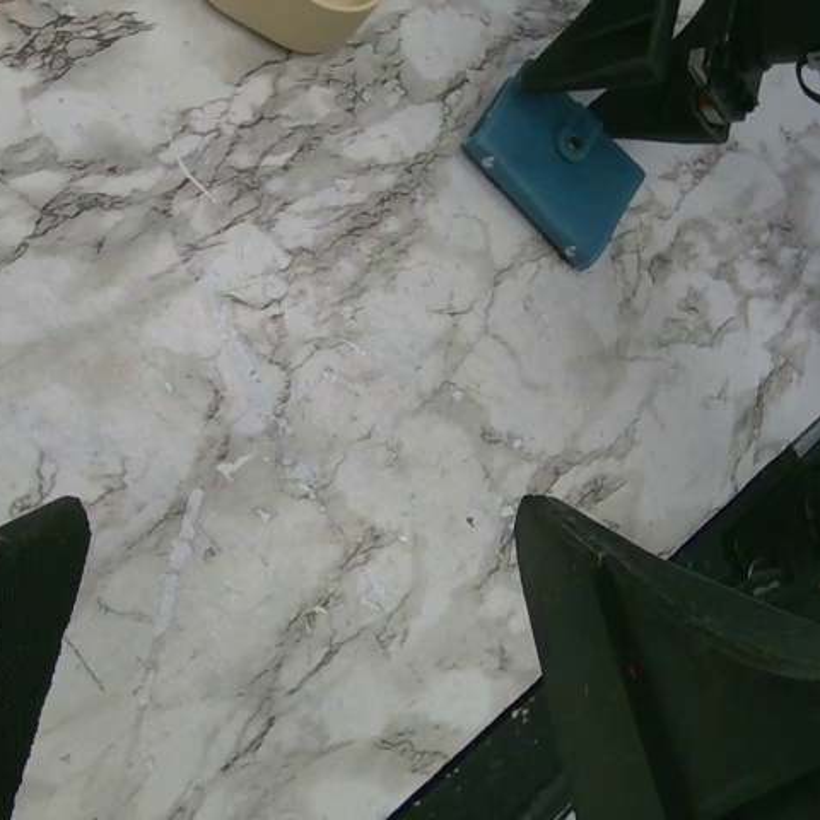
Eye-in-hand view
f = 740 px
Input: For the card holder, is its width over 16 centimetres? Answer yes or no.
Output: No.
